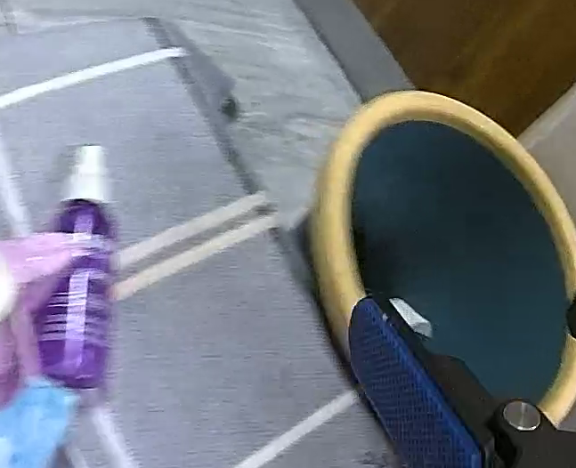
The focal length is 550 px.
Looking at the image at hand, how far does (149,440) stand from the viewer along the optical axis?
245mm

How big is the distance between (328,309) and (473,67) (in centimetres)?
42.8

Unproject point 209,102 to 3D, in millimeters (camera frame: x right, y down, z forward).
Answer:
(-49, -84, 342)

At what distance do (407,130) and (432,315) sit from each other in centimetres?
22.3

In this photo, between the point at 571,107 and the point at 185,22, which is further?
the point at 185,22

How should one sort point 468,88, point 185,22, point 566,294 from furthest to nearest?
point 185,22 > point 468,88 > point 566,294

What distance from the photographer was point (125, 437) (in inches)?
9.47

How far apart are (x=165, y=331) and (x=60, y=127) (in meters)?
0.13

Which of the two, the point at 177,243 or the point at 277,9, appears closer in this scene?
the point at 177,243

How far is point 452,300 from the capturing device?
1.722 ft

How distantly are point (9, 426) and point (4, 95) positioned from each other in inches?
7.82

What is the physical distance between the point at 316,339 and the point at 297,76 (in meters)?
0.51

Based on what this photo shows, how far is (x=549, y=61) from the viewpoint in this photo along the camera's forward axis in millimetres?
521

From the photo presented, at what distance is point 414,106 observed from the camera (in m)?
0.39

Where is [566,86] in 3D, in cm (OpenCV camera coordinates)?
(30.8, -13.8, 51.6)

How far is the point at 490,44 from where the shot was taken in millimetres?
572

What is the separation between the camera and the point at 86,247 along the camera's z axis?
0.24 metres

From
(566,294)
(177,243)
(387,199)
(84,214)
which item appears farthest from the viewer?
(387,199)

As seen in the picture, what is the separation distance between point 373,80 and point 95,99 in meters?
0.50

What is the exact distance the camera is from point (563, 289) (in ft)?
1.35

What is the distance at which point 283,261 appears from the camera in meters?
0.32

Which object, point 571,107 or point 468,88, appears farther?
point 468,88

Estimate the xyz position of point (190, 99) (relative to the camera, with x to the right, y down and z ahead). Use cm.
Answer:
(-6.1, -8.6, 33.7)
